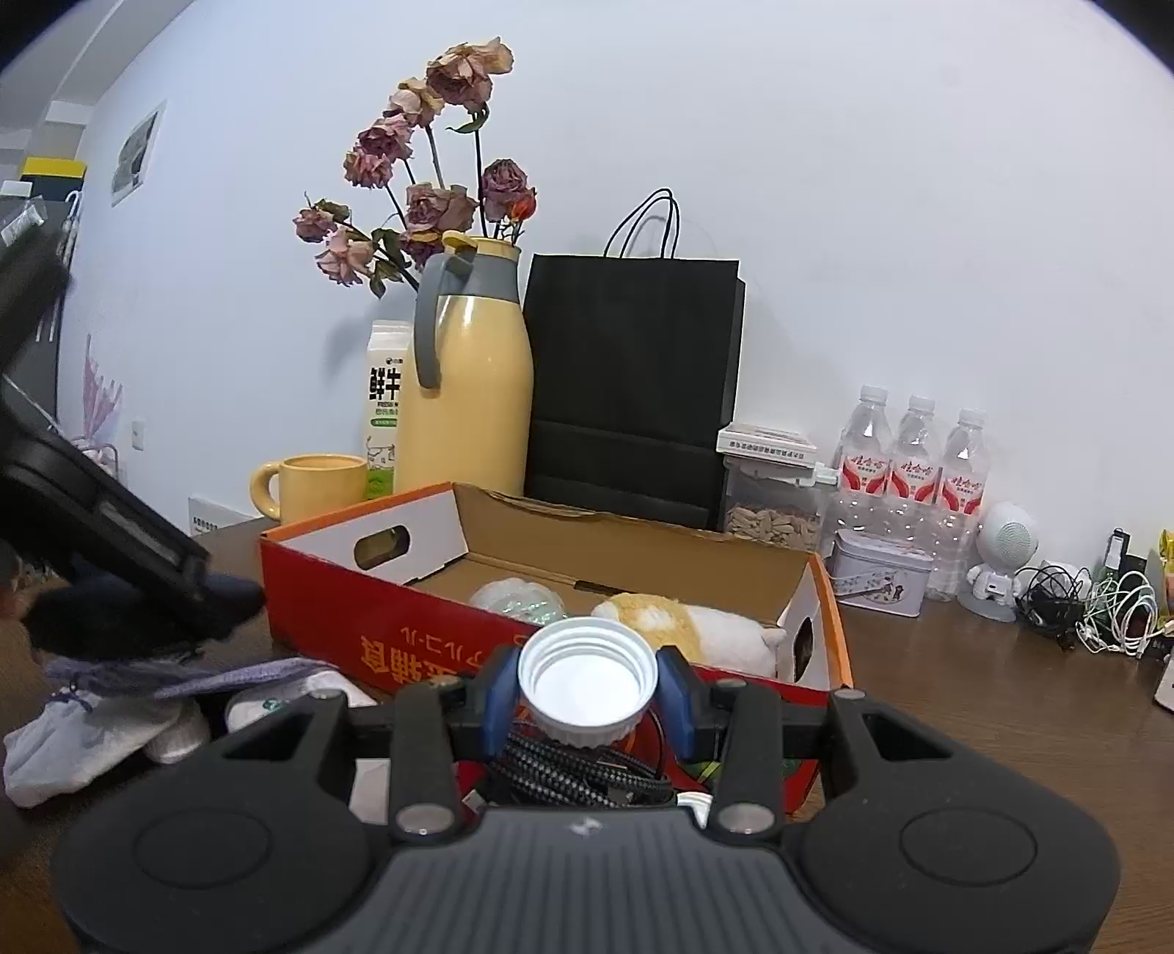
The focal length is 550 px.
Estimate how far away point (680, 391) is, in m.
0.55
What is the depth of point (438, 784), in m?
0.06
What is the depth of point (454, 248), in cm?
48.1
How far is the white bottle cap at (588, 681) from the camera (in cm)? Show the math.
Real size ≈ 3.3 cm
Edges: (588, 616), (588, 747)
Size in pixels = 747 - 616 = 131 px
Distance = focal length × real size / size in pixels = 550 × 3.3 / 131 = 13.9 cm
